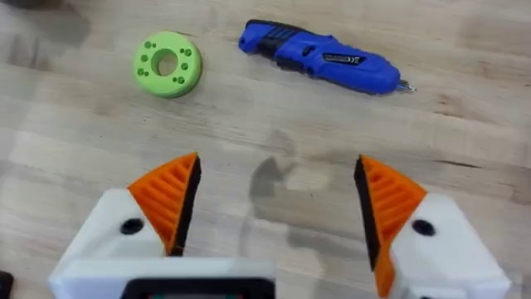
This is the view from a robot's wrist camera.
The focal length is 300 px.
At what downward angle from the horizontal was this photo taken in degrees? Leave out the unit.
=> 83
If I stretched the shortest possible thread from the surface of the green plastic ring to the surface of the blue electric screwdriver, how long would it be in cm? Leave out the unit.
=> 5.5
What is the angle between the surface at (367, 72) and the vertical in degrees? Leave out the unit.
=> 75
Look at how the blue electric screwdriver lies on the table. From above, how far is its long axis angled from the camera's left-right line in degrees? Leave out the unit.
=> 22
